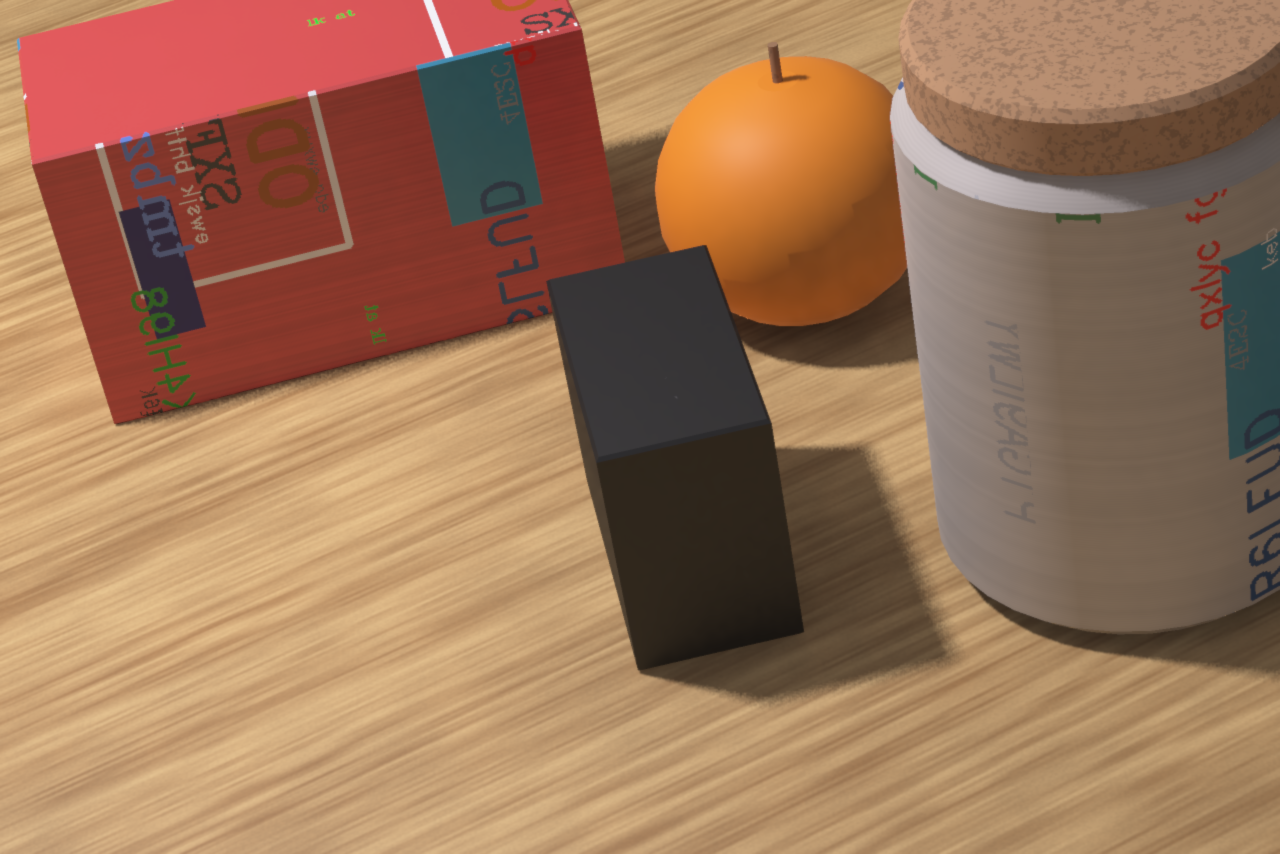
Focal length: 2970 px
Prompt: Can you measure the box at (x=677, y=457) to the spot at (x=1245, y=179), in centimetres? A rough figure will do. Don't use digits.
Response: Thirteen centimetres

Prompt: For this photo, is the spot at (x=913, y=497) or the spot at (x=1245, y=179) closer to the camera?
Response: The spot at (x=1245, y=179)

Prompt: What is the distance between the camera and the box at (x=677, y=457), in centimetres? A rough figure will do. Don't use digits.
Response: Sixty-two centimetres

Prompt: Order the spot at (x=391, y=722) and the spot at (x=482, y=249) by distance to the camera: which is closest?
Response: The spot at (x=391, y=722)

